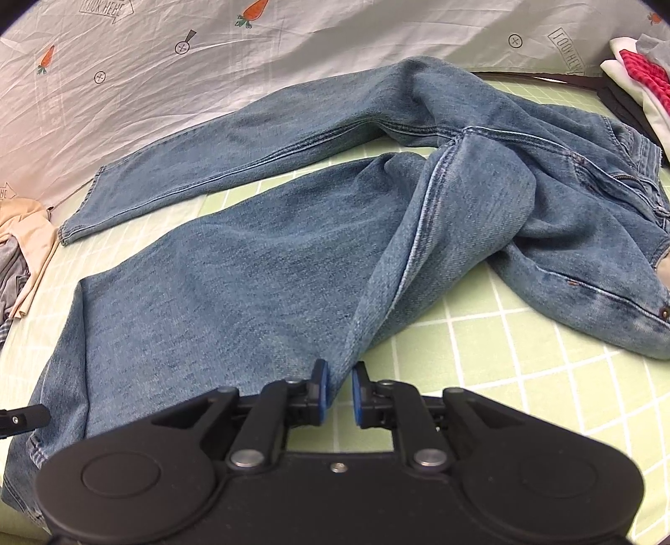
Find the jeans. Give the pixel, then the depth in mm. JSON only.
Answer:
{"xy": [251, 272], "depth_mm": 205}

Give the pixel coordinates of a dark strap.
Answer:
(620,104)

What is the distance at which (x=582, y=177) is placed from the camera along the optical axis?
20.4 cm

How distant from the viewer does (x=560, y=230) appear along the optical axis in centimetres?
18.5

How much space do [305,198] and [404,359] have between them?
16.5cm

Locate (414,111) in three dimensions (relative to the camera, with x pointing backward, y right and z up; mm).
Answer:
(-291, 79, 193)

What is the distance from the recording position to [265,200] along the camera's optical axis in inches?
10.62

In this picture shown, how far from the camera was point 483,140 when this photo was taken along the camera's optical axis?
22.8 cm

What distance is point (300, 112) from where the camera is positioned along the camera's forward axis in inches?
14.19

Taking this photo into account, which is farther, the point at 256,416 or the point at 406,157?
the point at 406,157

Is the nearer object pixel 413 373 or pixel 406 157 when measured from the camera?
pixel 413 373

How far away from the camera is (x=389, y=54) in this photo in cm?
40.4

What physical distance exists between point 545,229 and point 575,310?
63mm

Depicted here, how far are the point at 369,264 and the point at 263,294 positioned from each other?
0.07 m

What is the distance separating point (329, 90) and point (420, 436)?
42.1 centimetres

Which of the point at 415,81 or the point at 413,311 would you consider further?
the point at 415,81

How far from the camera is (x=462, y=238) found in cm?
18.3

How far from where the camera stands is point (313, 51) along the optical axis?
1.333ft

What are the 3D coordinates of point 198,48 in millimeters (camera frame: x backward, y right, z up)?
(-376, -247, 419)
